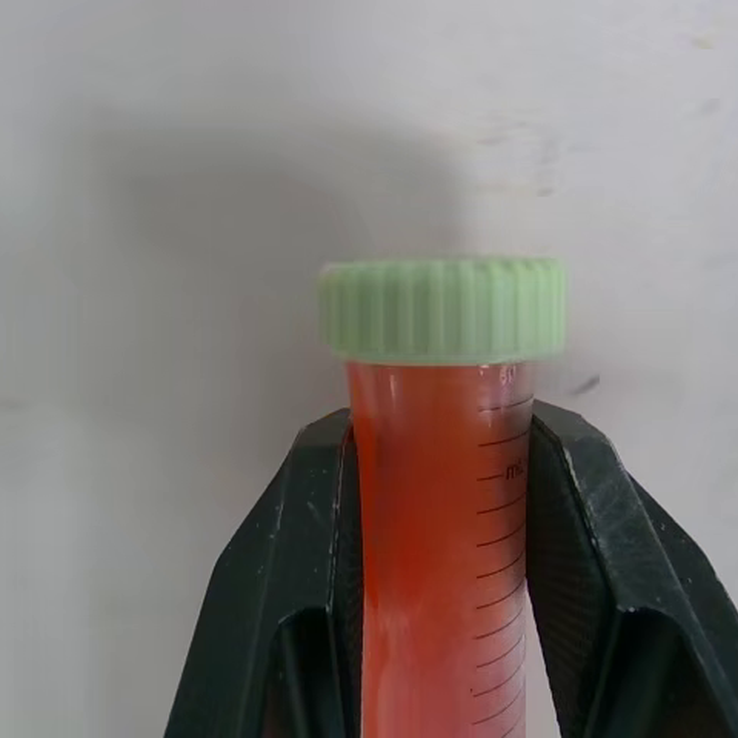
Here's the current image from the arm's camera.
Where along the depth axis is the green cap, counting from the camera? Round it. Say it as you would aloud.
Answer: seven centimetres
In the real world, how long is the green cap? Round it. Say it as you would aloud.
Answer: three centimetres
